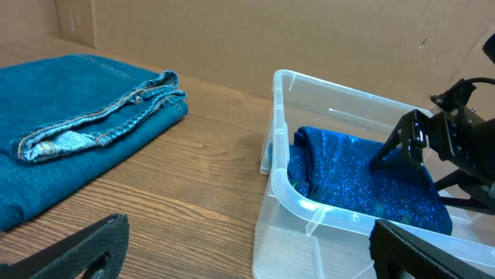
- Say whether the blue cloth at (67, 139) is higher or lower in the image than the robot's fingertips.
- higher
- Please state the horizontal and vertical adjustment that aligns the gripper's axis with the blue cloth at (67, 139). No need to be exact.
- left 19 centimetres, then down 4 centimetres
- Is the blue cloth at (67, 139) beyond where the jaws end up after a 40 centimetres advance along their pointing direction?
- no
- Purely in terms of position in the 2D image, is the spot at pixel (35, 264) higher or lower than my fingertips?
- lower
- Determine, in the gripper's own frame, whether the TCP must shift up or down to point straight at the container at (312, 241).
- down
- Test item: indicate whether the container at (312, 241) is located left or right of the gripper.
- right
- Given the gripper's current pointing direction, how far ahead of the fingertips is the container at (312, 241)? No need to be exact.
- around 6 centimetres
